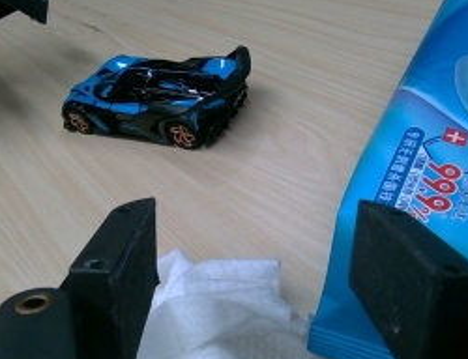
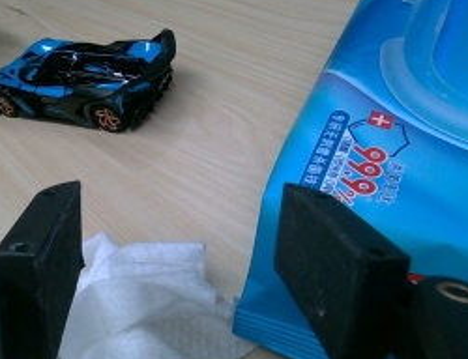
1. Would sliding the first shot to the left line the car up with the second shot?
yes
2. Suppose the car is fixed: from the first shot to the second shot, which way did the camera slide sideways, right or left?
right
